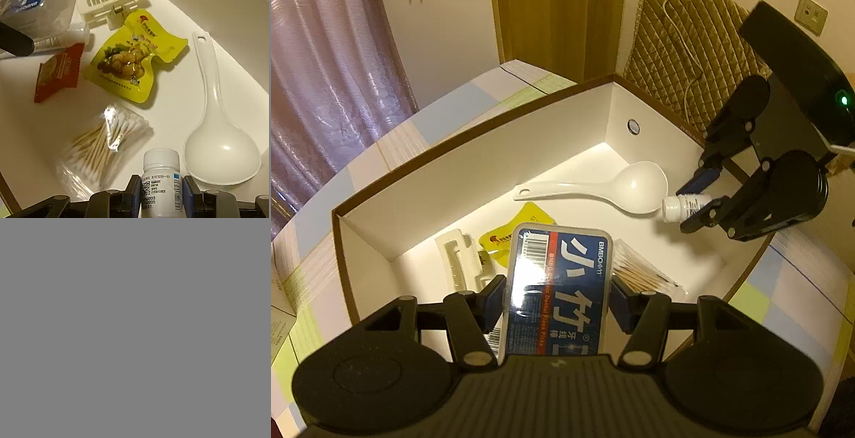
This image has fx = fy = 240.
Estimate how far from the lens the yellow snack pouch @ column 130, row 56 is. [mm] About 252 mm.
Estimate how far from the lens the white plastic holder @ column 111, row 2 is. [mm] About 268 mm.
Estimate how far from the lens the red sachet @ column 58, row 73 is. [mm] About 236 mm.
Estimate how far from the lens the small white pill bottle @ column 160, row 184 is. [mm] About 126 mm.
